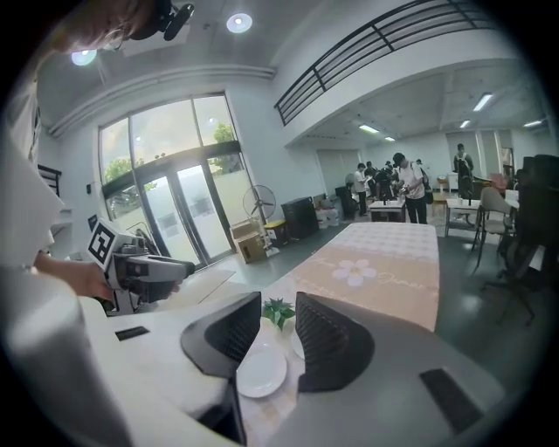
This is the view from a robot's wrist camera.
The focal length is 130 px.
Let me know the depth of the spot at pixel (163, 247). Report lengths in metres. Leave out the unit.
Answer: 2.180
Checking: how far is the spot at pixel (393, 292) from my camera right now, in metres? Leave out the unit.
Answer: 0.319
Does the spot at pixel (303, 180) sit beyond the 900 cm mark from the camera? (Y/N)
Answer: N
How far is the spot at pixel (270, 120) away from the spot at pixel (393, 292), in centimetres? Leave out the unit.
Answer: 412.7
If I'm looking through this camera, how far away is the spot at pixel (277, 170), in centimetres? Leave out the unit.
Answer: 323.5
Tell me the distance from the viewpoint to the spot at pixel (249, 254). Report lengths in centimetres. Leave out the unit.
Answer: 246.2
